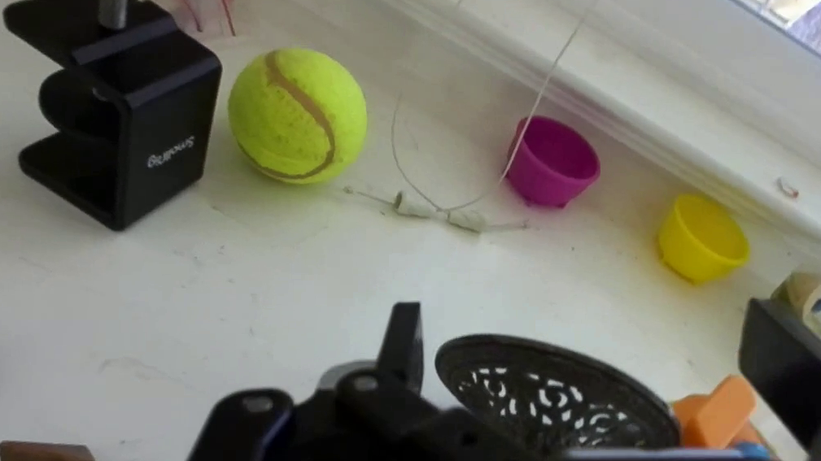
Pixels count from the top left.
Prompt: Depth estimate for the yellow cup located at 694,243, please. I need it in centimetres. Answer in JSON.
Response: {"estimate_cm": 38.4}

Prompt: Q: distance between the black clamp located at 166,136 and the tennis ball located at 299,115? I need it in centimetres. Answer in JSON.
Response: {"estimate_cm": 5.6}

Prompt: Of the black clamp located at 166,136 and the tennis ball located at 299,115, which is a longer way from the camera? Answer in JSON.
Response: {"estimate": "tennis ball"}

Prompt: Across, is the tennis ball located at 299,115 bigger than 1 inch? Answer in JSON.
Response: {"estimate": true}

